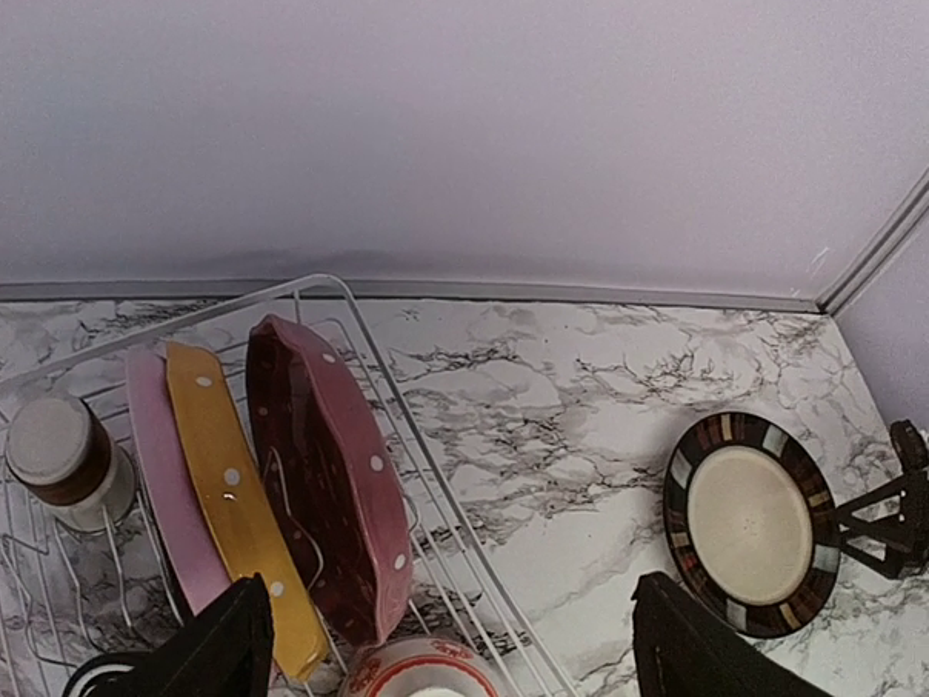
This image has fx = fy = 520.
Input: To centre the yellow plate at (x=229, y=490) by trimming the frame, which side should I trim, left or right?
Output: Right
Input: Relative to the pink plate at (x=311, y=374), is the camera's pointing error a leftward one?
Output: No
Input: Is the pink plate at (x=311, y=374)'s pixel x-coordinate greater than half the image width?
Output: No
